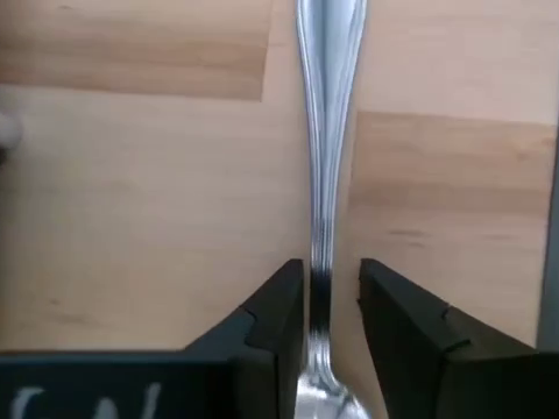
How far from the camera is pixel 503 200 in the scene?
0.337 ft

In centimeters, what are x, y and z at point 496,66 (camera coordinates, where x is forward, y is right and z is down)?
(10.4, 6.2, -4.1)

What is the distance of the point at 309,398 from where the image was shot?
0.106 metres

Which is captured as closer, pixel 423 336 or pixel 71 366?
pixel 71 366

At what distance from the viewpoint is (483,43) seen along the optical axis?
0.343 feet

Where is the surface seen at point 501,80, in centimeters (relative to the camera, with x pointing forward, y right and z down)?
(10.4, 6.3, -3.7)

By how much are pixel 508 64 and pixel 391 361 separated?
0.288 ft

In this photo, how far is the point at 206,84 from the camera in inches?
4.61

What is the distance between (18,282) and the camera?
0.412 ft

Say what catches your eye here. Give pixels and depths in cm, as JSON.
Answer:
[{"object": "spoon", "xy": [323, 153], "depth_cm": 10.8}]

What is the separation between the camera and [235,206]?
0.115 metres

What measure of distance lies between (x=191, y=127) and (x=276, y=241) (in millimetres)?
44

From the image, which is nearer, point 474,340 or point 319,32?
point 474,340

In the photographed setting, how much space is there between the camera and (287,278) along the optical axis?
8.9cm

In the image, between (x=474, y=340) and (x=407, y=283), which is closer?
(x=474, y=340)

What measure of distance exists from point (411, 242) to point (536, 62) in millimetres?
62

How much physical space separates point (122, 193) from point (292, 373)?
77 mm

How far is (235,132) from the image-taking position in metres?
0.115
